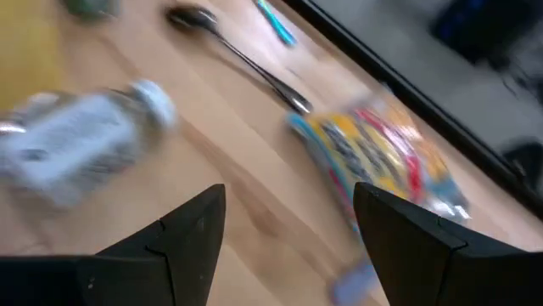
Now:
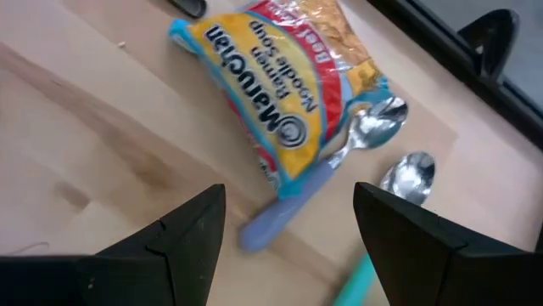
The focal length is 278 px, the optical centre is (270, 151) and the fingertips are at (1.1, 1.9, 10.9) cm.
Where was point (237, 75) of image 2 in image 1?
[344, 156]
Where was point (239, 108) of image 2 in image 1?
[341, 179]
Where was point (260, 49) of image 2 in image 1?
[362, 142]
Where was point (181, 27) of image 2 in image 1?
[300, 119]
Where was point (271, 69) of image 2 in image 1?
[372, 157]
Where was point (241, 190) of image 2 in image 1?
[332, 250]
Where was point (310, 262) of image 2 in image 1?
out of view
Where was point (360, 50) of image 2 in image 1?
[434, 154]
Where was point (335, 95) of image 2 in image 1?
[419, 183]
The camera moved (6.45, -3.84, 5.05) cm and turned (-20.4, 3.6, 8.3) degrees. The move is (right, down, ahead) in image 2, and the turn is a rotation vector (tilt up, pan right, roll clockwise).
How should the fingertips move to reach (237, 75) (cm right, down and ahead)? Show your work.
Same point in image 1: (344, 156)
Lens distortion: small
Without the rotation = (344, 156) rotated by (20.4, -3.6, -8.3) degrees = (322, 44)
Shift in x = 322 − 237 = 85 px
Pixels from centre = 322 − 270 = 52 px
Depth = (focal length × move right − pixels from centre × move ahead) / shift = (278 × 6.45 − 52 × 5.05) / 85 = (1793.1 − 262.6) / 85 = 1530.5 / 85 = 18.0 cm
Right of the camera = (x − centre x) × depth / focal length = (237 − 270) × 18.0 / 278 = -2.1 cm
Down from the camera = (y − centre y) × depth / focal length = (75 − 151) × 18.0 / 278 = -4.9 cm
From the fingertips = (right, down, depth) − fingertips = (-2.1, -4.9, 18.0) − (1.1, 1.9, 10.9) = (-3.2, -6.8, 7.1) cm
Is that point where the fingertips would close? no
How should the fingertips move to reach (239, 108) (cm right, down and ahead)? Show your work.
Same point in image 1: (341, 179)
Lens distortion: small
Without the rotation = (341, 179) rotated by (20.4, -3.6, -8.3) degrees = (321, 69)
Shift in x = 321 − 239 = 82 px
Pixels from centre = 321 − 270 = 51 px
Depth = (focal length × move right − pixels from centre × move ahead) / shift = (278 × 6.45 − 51 × 5.05) / 82 = (1793.1 − 257.55) / 82 = 1535.55 / 82 = 18.7 cm
Right of the camera = (x − centre x) × depth / focal length = (239 − 270) × 18.7 / 278 = -2.1 cm
Down from the camera = (y − centre y) × depth / focal length = (108 − 151) × 18.7 / 278 = -2.9 cm
From the fingertips = (right, down, depth) − fingertips = (-2.1, -2.9, 18.7) − (1.1, 1.9, 10.9) = (-3.2, -4.8, 7.8) cm
Is that point where the fingertips would close? no
